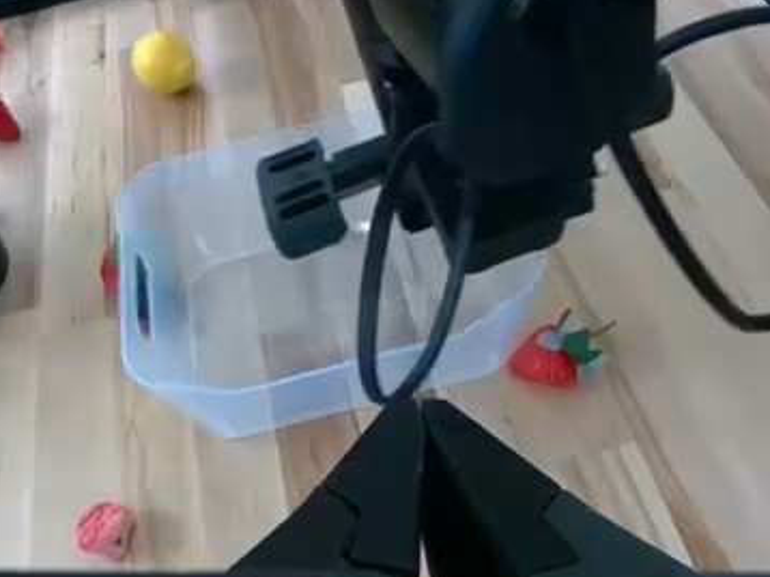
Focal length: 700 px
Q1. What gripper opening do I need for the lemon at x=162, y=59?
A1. 1.9 in.

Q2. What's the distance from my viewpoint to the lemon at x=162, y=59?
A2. 19.9 in.

